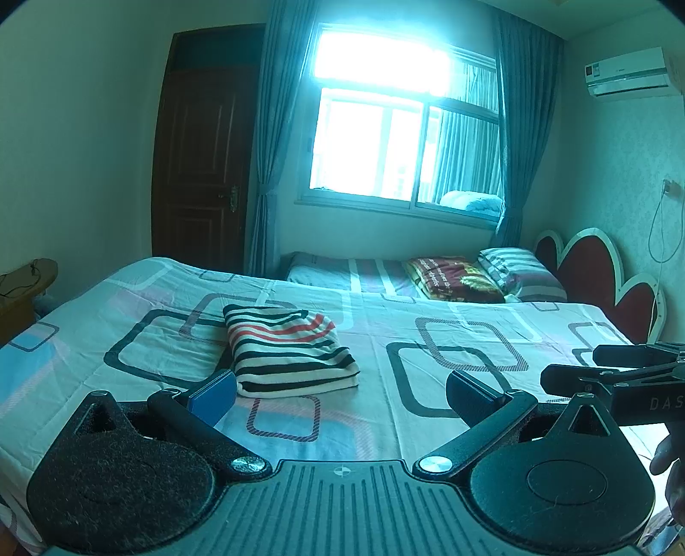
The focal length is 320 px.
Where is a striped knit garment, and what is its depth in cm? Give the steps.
Position in the image: (284, 352)
Endpoints: (230, 353), (339, 344)
Span in the image = √((339 − 230)² + (353 − 344)²) = 109 px
Actual span ≈ 21.0 cm
Distance from the camera = focal length × actual span / span in the image = 320 × 21.0 / 109 = 61.7 cm
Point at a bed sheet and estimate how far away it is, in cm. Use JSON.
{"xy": [146, 331], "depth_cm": 61.7}
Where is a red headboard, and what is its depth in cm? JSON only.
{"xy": [588, 267], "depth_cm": 177.8}
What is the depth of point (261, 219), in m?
2.22
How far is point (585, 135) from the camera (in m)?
1.76
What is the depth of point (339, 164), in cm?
233.5
